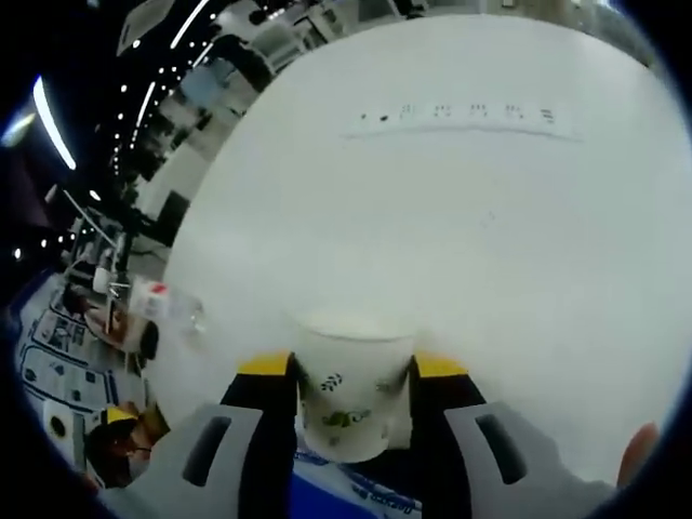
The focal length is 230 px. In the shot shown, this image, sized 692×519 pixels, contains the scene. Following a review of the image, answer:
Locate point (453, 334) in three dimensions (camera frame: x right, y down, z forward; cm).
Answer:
(6.9, 5.3, 13.6)

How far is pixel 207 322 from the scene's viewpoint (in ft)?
0.88

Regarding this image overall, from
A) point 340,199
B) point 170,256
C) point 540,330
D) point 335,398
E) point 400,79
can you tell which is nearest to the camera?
point 335,398

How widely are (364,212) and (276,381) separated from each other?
0.16 metres

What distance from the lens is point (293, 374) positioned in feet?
0.30

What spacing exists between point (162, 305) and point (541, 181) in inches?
16.98

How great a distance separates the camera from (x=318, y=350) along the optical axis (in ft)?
0.28

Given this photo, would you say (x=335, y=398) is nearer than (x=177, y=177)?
Yes

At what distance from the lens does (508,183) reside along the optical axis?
0.15 m

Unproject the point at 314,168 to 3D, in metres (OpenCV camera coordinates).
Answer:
(-0.045, -0.108, 0.268)

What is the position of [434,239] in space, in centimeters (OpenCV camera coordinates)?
(6.3, -1.2, 16.7)

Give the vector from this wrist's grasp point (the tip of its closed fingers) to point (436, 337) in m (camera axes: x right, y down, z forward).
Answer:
(0.047, 0.001, 0.013)

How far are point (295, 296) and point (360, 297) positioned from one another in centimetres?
6.7

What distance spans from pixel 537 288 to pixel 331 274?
0.546 ft

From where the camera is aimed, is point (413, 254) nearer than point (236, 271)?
Yes

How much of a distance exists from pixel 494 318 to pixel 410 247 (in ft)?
0.28

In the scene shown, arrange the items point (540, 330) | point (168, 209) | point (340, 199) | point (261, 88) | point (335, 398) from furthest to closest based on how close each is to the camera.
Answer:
point (261, 88) → point (168, 209) → point (340, 199) → point (540, 330) → point (335, 398)

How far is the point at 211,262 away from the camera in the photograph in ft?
1.03

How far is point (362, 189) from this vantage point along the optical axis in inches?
8.58

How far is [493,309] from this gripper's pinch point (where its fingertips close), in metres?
0.09

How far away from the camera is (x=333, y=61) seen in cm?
43.7

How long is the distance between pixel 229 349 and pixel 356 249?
191mm

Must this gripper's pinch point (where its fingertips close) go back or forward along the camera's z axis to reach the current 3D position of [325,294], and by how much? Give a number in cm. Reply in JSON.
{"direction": "forward", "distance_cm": 6.7}

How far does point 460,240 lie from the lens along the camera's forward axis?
0.16 meters

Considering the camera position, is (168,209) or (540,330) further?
(168,209)

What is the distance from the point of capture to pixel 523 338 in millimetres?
111

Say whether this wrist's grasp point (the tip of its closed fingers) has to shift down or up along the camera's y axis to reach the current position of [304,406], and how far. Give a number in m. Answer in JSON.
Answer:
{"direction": "down", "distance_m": 0.021}
